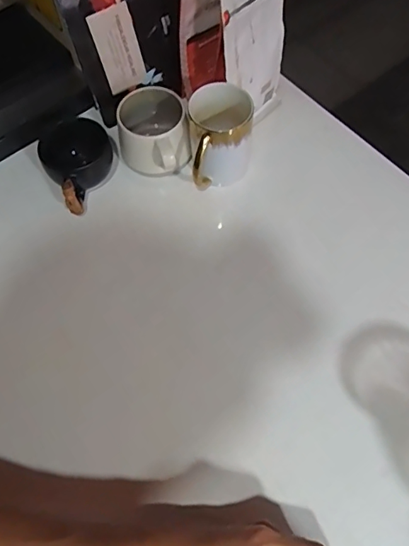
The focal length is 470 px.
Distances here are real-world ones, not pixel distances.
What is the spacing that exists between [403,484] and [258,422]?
138mm

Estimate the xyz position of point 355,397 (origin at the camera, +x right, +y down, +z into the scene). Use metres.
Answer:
(0.147, 0.121, 0.460)

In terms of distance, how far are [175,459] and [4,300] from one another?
9.55 inches

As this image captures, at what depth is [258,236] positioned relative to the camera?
54.6 centimetres

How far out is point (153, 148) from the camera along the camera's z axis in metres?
0.513

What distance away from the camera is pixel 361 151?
0.567 metres

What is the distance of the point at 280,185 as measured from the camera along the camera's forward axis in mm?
568

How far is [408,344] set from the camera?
48.4 centimetres

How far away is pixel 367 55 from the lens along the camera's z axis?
1.819 m

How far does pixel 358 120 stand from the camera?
1.710 metres

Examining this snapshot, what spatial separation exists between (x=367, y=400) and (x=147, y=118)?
1.306ft

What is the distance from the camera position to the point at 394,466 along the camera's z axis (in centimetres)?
43.0

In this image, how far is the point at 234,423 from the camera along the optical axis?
46.8 centimetres

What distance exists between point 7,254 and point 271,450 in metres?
0.349

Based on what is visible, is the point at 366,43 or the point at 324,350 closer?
the point at 324,350

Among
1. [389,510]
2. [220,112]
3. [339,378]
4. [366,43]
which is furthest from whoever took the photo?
[366,43]

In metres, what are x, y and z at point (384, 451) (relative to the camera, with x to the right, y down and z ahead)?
(0.166, 0.163, 0.437)

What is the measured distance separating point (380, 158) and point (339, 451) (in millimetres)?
339

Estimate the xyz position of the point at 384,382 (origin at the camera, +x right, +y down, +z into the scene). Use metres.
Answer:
(0.178, 0.107, 0.464)

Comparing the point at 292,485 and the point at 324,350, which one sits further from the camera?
the point at 324,350

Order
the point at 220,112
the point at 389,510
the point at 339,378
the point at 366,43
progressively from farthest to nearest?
the point at 366,43 > the point at 220,112 > the point at 339,378 > the point at 389,510

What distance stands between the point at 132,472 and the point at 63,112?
0.413m

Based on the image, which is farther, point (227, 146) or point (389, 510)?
point (227, 146)
